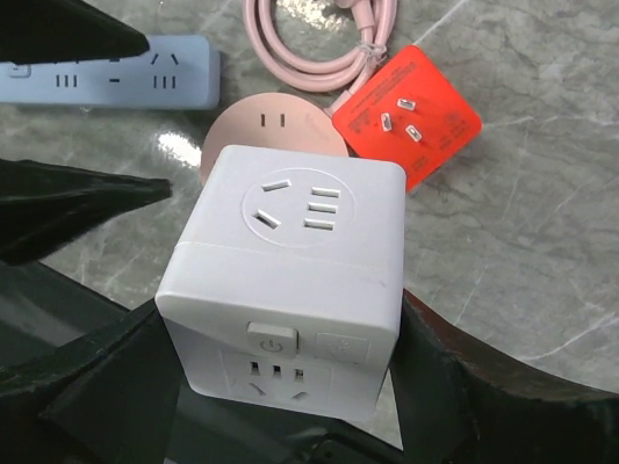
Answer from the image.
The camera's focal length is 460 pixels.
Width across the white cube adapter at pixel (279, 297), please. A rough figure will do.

6 centimetres

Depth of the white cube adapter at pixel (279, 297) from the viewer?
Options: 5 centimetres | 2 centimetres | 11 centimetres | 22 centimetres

11 centimetres

